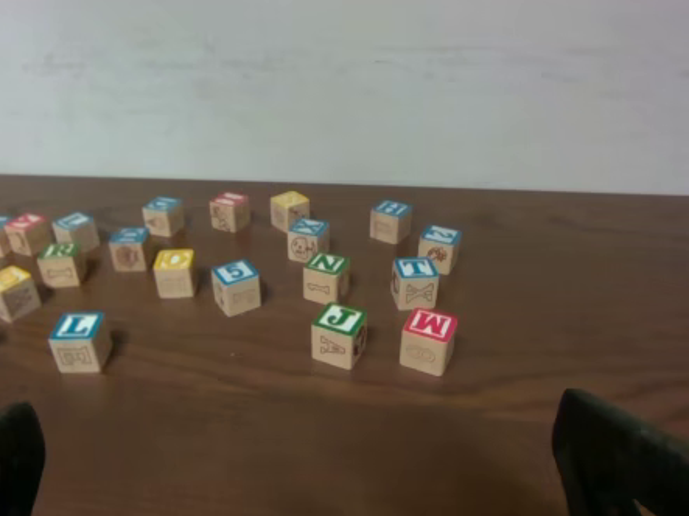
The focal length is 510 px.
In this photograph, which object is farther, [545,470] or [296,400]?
[296,400]

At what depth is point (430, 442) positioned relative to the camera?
0.301 metres

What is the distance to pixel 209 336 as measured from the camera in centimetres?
37.3

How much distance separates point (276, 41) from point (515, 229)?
1.065 feet

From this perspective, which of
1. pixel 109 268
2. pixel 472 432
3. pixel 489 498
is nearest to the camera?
pixel 489 498

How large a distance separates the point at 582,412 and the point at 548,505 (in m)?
0.216

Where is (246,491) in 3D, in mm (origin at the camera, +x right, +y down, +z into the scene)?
(-53, 126, 267)

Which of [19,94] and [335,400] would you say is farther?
[19,94]

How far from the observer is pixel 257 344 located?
1.209 ft

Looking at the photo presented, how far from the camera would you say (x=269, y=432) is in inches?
11.85

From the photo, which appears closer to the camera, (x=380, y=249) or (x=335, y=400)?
(x=335, y=400)

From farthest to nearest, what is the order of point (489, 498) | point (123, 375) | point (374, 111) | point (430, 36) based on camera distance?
point (374, 111) > point (430, 36) > point (123, 375) > point (489, 498)

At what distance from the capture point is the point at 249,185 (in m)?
0.622

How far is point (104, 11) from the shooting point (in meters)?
0.541

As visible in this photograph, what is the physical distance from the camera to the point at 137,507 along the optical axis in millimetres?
255

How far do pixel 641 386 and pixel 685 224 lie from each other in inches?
10.94

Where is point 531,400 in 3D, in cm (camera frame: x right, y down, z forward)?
(11.6, 9.0, 33.3)

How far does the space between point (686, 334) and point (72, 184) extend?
661 mm

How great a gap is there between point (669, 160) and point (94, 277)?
2.027 ft

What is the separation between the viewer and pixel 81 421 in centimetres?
29.9

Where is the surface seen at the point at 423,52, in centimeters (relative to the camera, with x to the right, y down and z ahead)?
(8.3, -21.9, 54.9)

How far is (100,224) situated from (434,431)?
0.410 m

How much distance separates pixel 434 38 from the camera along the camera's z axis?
542 millimetres
